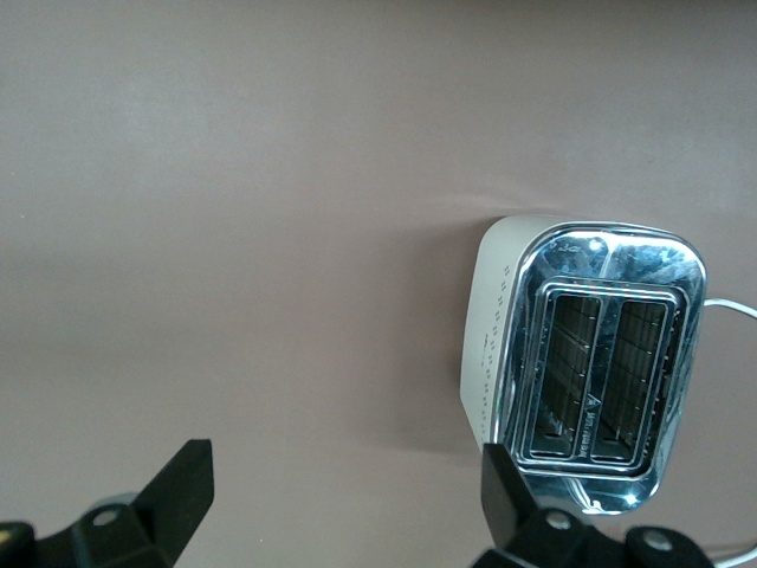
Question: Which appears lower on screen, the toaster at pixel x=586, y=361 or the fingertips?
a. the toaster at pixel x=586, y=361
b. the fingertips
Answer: b.

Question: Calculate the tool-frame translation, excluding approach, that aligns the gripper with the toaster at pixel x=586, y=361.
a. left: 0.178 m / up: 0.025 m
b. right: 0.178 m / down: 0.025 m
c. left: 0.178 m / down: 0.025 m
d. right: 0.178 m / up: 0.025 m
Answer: b.

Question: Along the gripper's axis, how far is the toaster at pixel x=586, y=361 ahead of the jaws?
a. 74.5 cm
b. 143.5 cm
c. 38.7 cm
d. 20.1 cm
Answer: d.

